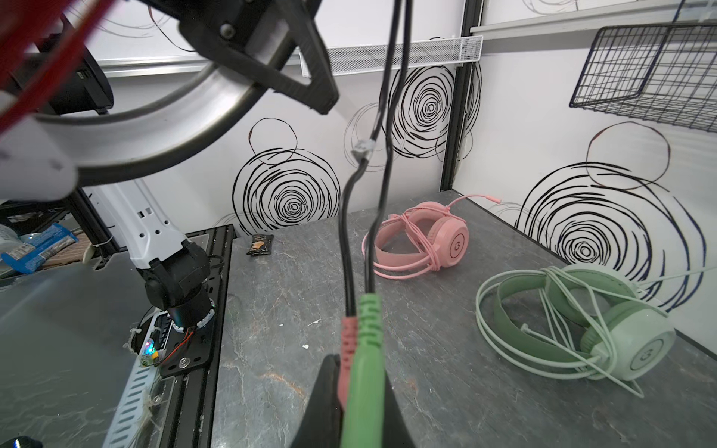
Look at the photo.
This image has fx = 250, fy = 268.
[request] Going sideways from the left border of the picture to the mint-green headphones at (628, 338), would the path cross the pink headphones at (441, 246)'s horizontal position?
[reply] yes
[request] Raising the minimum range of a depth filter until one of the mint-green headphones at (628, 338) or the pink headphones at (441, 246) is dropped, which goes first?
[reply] the mint-green headphones
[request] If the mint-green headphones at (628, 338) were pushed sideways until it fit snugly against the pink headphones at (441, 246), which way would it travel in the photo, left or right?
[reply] left
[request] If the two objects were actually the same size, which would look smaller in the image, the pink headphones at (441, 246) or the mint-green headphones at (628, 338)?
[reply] the pink headphones
